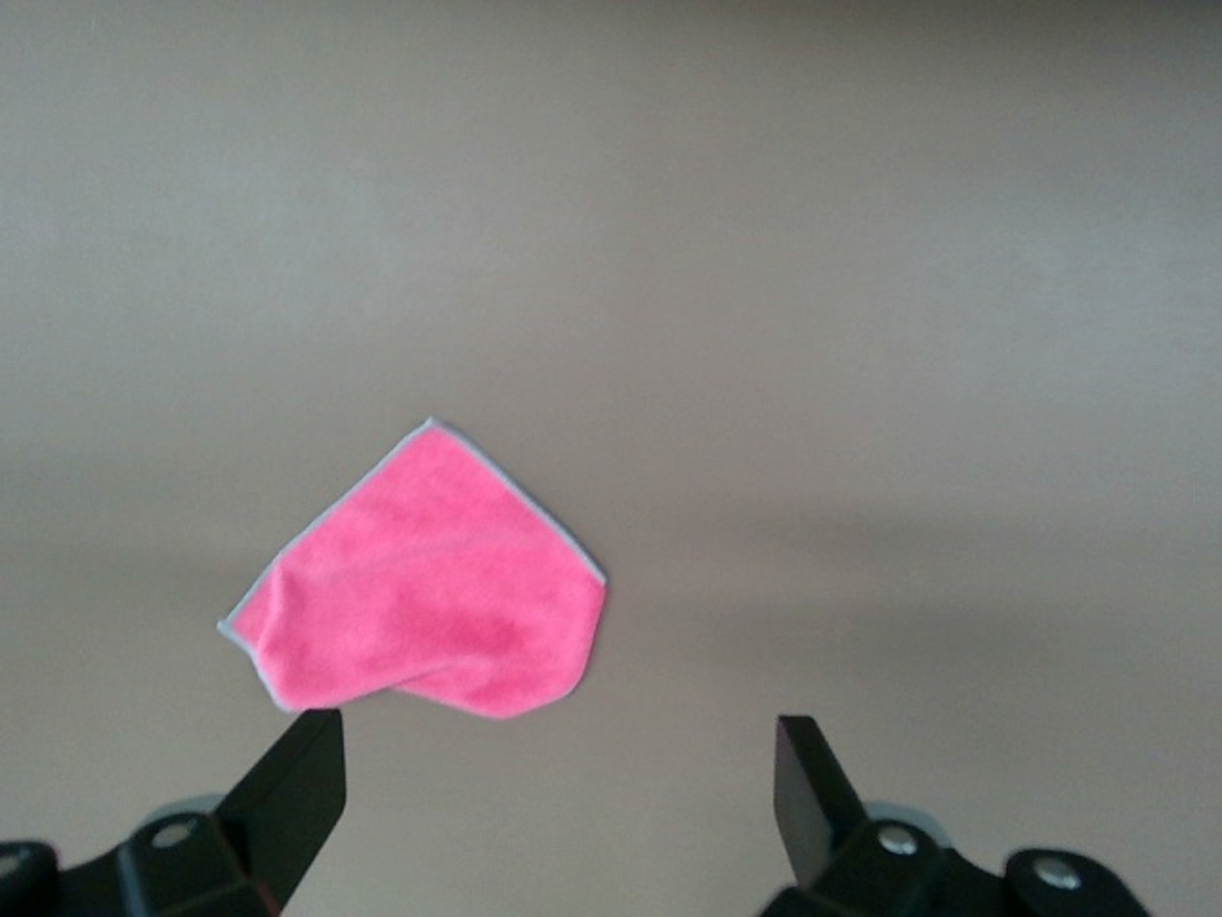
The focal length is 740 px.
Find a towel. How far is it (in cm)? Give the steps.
Location: (440, 587)
Edges: (322, 518), (517, 713)
Span in pixels = sqrt((517 - 322)**2 + (713 - 518)**2) = 276 px
Actual span ~ 20.7 cm
Depth = focal length * actual span / span in pixels = 740 * 20.7 / 276 = 55.5 cm
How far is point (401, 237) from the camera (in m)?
0.515
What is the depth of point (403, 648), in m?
0.554
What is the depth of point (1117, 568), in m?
0.543
